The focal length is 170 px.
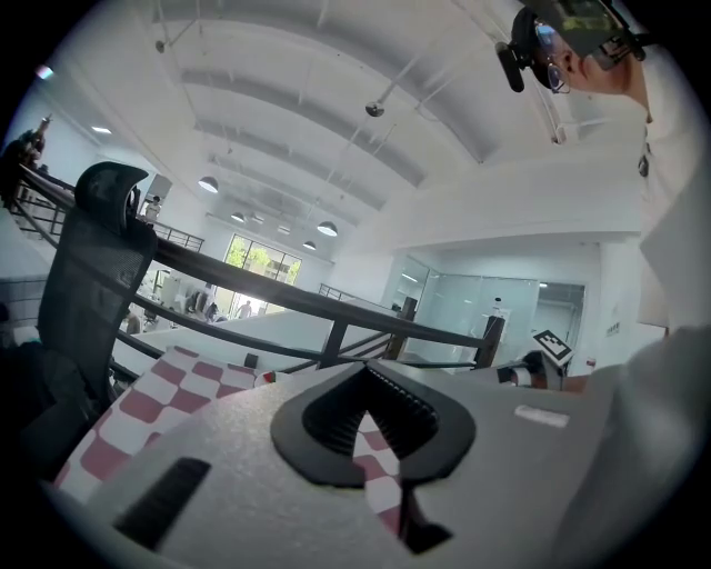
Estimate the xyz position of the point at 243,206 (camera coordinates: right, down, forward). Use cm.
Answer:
(-433.6, -287.4, 520.5)

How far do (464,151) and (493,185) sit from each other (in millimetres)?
724

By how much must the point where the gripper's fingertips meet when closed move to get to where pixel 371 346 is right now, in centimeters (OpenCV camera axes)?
(17.2, 97.3, 253.1)

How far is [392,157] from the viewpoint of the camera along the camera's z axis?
3.069 metres

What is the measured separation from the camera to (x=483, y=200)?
2.009 metres

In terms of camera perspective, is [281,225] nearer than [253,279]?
No

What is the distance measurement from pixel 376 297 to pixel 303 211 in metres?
4.189

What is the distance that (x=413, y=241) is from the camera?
315.6cm

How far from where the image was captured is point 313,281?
625.7 cm

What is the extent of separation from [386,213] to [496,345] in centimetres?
396.7

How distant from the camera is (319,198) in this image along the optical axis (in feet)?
15.985

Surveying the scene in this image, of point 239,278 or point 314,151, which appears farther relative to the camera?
point 314,151

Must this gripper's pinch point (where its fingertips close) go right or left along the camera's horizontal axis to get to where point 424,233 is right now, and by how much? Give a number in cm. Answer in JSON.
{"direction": "right", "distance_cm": 118.4}

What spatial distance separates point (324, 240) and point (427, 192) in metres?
4.322

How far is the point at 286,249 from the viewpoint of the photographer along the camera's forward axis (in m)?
5.982

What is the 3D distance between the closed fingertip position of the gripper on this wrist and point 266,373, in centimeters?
54.7

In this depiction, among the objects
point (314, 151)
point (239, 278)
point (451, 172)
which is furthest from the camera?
point (314, 151)

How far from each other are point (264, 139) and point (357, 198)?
9.573 feet

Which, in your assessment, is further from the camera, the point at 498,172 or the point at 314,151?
the point at 314,151

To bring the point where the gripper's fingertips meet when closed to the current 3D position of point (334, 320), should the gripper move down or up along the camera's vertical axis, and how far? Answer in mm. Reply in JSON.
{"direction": "down", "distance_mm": 103}

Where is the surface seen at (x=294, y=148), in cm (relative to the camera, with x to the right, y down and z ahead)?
(-161.2, -332.3, 332.9)

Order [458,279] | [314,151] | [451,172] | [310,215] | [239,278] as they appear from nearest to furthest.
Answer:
[239,278] → [451,172] → [314,151] → [458,279] → [310,215]

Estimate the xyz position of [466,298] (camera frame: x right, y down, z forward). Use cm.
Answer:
(272.3, 39.0, 393.3)

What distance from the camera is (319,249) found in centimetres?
643.3

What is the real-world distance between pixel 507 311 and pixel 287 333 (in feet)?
13.815

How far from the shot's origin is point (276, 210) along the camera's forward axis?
5580 mm

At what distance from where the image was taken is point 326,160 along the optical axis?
3572mm
